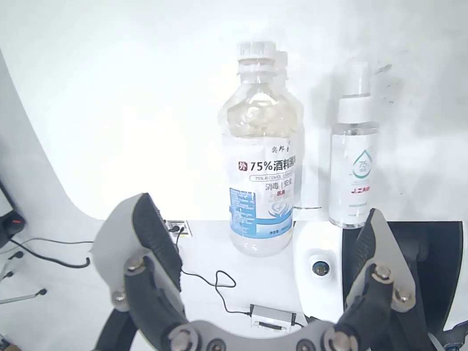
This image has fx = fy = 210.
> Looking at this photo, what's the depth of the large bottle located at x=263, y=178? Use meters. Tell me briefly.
Maybe 0.168 m.
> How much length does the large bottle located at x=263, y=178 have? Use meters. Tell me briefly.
close to 0.178 m
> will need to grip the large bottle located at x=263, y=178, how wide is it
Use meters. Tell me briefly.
Somewhere near 0.063 m.
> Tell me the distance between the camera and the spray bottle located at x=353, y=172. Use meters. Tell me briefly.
Maybe 0.175 m.
